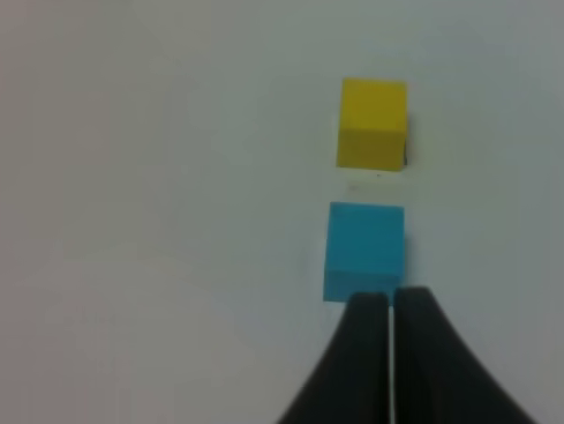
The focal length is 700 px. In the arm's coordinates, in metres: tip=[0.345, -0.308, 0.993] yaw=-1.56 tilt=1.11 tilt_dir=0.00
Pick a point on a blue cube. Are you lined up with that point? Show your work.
Blue cube: pixel (365, 252)
Going straight down, the gripper lands: below the picture
Error right in the picture ≈ 0.011 m
Error up in the picture ≈ 0.137 m
Picture right, in the arm's axes = (cos(yaw), sin(yaw)) = (cos(-1.56), sin(-1.56)) = (0.011, -1.000)
Picture up, in the arm's axes = (-sin(yaw), cos(yaw)) = (1.000, 0.011)
Move = error right · picture right + error up · picture up = 0.011 · (0.011, -1.000) + 0.137 · (1.000, 0.011) = (0.137, -0.009) m
Goal = tip + move = (0.345, -0.308) + (0.137, -0.009) = (0.482, -0.317) m
Distance to move = √(0.137² + (-0.009)²) = 0.137 m
Lined up (within 0.02 m)? 0.137 ≥ 0.02, so no
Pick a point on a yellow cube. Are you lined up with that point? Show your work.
Yellow cube: pixel (370, 125)
Going straight down, the gripper lands: below the picture
Error right in the picture ≈ 0.016 m
Error up in the picture ≈ 0.218 m
Picture right, in the arm's axes = (cos(yaw), sin(yaw)) = (cos(-1.56), sin(-1.56)) = (0.011, -1.000)
Picture up, in the arm's axes = (-sin(yaw), cos(yaw)) = (1.000, 0.011)
Move = error right · picture right + error up · picture up = 0.016 · (0.011, -1.000) + 0.218 · (1.000, 0.011) = (0.218, -0.014) m
Goal = tip + move = (0.345, -0.308) + (0.218, -0.014) = (0.563, -0.322) m
Distance to move = √(0.218² + (-0.014)²) = 0.218 m
Lined up (within 0.02 m)? 0.218 ≥ 0.02, so no
